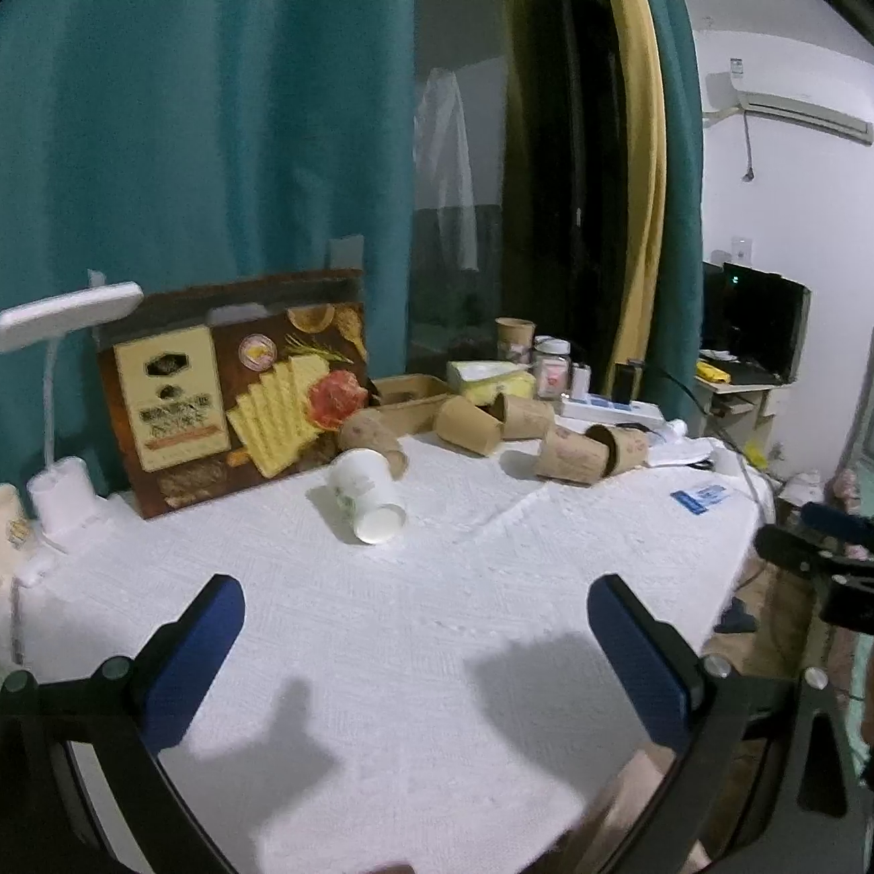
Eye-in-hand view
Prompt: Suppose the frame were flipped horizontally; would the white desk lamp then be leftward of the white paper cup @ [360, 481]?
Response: no

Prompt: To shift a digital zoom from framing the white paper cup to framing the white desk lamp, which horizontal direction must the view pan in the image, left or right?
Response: left

